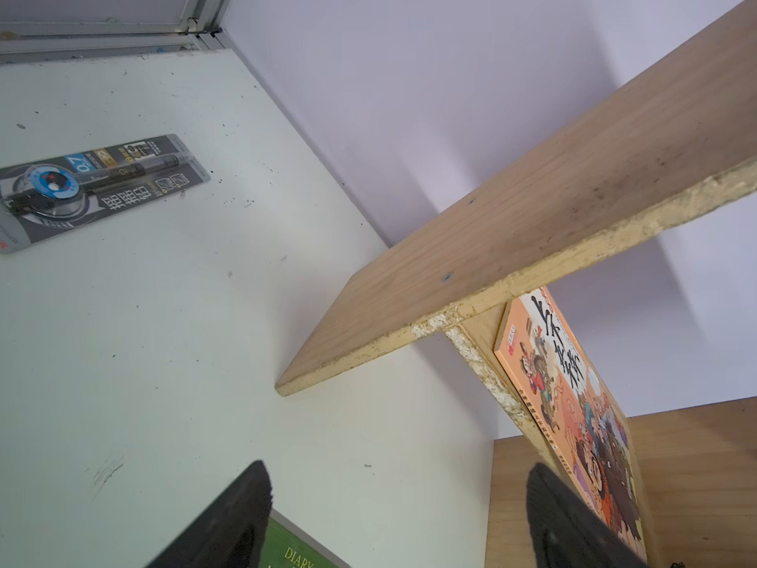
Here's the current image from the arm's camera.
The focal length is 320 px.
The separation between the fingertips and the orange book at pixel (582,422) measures 11.1 inches.
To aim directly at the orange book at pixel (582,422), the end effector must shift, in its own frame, down.
